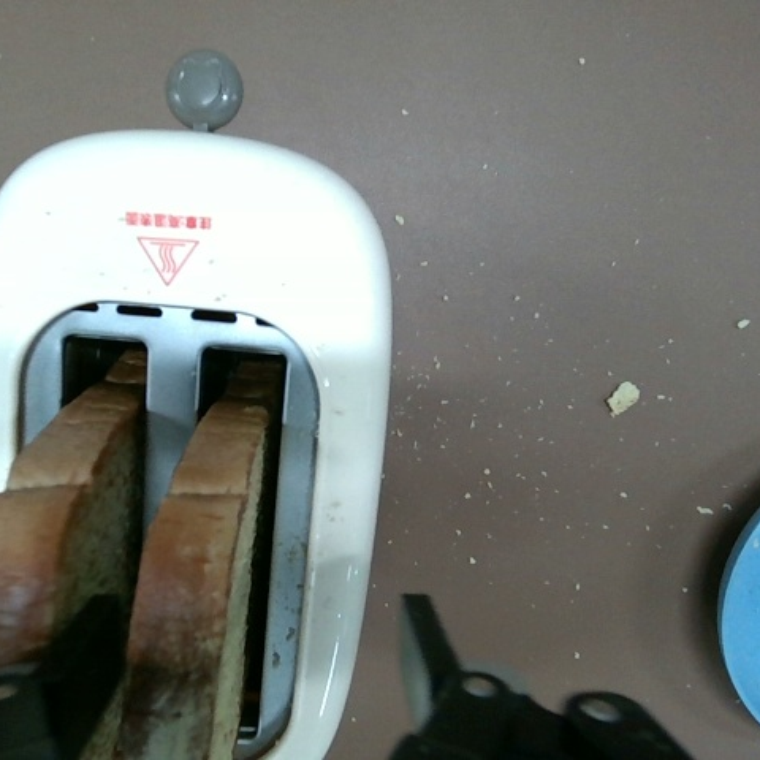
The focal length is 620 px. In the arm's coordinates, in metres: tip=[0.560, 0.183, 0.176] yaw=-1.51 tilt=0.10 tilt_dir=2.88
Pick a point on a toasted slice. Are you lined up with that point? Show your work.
Toasted slice: pixel (190, 608)
Where the gripper would land: (269, 569)
Offset right in the image ≈ -0.008 m
Offset up in the image ≈ 0.029 m, after correcting for the viewing angle (in raw pixels, the point is below the landing spot)
Image right, in the arm's axes = (cos(yaw), sin(yaw)) = (cos(-1.51), sin(-1.51)) = (0.061, -0.998)
Image up, in the arm's axes = (-sin(yaw), cos(yaw)) = (0.998, 0.061)
Move = offset right × image right + offset up × image up = -0.008 × (0.061, -0.998) + 0.029 × (0.998, 0.061) = (0.028, 0.010) m
Goal = tip + move = (0.560, 0.183) + (0.028, 0.010) = (0.588, 0.193) m
Length of the move = √(0.028² + 0.010²) = 0.030 m
Lined up (within 0.02 m)? 0.030 ≥ 0.02, so no
